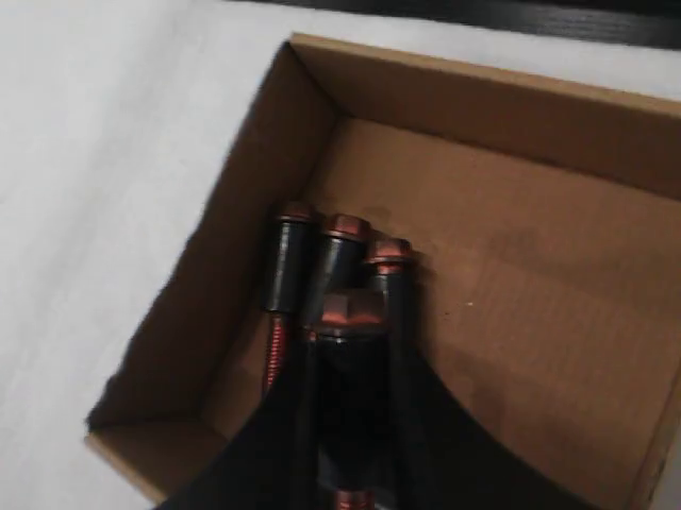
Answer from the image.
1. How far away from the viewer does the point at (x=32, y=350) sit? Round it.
26 centimetres or so.
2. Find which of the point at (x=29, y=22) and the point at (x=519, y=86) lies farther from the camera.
Probably the point at (x=29, y=22).
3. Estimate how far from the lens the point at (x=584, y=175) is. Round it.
The point at (x=584, y=175) sits about 17 centimetres away.
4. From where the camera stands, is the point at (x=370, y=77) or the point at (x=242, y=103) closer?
Should be the point at (x=370, y=77).
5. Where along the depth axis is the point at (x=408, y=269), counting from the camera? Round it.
Depth: 18 centimetres.
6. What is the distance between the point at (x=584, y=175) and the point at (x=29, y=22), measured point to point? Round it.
Close to 39 centimetres.
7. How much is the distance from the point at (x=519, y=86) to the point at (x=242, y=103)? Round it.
Approximately 14 centimetres.
